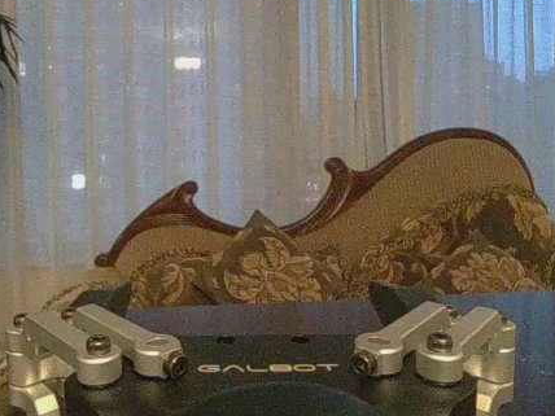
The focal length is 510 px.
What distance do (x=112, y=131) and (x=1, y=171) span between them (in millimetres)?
553

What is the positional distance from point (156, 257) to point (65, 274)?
1.027 m

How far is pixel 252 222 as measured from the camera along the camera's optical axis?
169.4 centimetres

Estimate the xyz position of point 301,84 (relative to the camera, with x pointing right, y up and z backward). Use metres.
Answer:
(0.118, 0.620, -2.563)

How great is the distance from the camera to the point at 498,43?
9.048 feet

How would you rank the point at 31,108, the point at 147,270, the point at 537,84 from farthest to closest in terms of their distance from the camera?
the point at 537,84 → the point at 31,108 → the point at 147,270

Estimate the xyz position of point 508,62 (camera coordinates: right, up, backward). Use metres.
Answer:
(1.217, 0.770, -2.777)

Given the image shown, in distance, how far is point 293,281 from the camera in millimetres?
1577

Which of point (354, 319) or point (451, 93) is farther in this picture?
point (451, 93)

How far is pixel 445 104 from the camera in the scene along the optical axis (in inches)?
108.03

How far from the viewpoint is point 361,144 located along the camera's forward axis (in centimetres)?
266.5

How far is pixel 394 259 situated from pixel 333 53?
4.150ft

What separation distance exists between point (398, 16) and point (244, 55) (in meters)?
0.834

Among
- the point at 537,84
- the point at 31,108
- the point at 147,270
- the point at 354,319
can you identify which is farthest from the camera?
the point at 537,84

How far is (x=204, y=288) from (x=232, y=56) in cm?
134.7

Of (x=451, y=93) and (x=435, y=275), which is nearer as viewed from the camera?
(x=435, y=275)

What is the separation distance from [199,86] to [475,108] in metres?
1.457

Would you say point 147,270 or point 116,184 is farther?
point 116,184

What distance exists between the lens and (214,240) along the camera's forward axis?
1.854 meters

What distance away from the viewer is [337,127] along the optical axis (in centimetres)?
262.6

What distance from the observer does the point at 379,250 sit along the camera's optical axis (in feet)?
5.822

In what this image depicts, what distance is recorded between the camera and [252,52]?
2.493 m

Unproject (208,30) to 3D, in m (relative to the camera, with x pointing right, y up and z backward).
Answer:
(-0.339, 0.871, -2.436)
